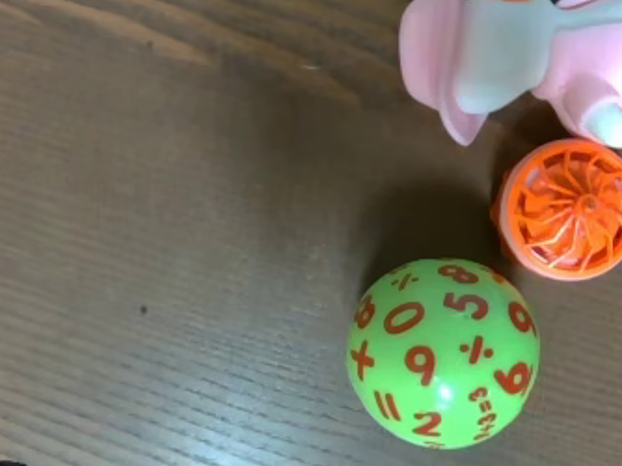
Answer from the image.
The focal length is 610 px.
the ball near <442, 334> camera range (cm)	18.3
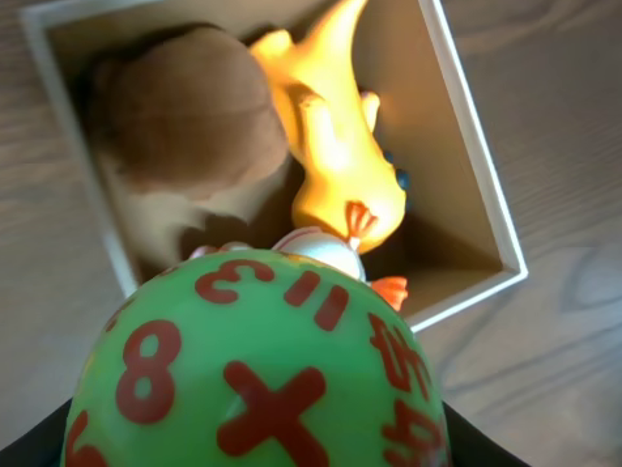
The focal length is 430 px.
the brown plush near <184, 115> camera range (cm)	20.1
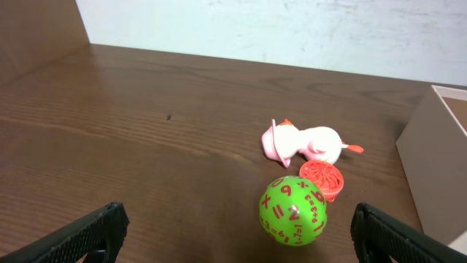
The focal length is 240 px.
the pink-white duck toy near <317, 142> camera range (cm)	30.1
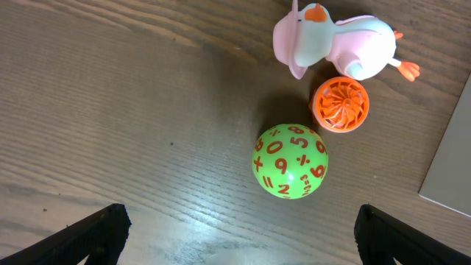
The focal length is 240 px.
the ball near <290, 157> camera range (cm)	18.2
